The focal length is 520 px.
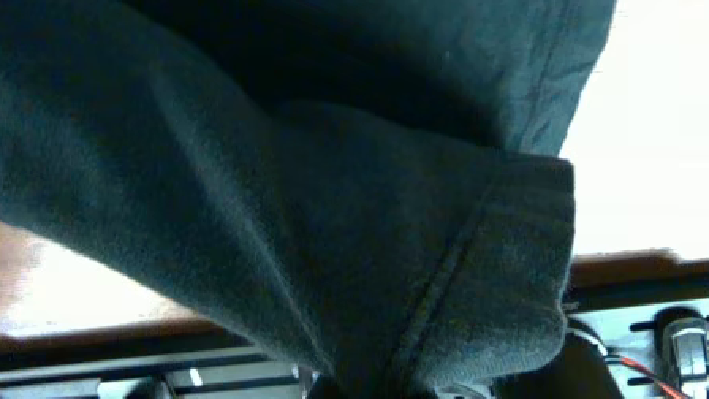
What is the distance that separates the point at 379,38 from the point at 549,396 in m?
0.192

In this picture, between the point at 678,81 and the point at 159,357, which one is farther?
the point at 159,357

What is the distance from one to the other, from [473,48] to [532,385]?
17.3 cm

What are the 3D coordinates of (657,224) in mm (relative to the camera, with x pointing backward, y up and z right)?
(-283, -14, 170)

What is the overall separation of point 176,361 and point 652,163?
299mm

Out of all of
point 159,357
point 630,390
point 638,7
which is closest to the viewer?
point 638,7

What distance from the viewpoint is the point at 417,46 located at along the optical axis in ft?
0.817

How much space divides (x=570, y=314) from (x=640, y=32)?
0.497ft

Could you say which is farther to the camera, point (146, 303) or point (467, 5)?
point (146, 303)

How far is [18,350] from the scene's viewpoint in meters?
0.353

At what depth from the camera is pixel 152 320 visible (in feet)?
1.098

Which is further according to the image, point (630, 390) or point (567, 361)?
point (630, 390)

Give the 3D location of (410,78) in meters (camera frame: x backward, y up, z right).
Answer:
(-0.255, 0.061, 0.028)

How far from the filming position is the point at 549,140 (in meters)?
0.263

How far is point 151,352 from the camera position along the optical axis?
328mm

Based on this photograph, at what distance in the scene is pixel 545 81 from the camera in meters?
0.252

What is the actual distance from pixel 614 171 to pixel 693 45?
0.072 m

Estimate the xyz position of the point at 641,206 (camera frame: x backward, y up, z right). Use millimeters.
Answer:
(-279, -4, 159)

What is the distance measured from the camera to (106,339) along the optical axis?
1.130 ft

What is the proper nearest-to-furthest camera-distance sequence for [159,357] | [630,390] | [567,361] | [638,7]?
[638,7], [567,361], [630,390], [159,357]

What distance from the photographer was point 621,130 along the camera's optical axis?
261 mm

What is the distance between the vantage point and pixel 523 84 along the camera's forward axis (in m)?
0.253

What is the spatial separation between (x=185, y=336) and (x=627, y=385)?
266mm
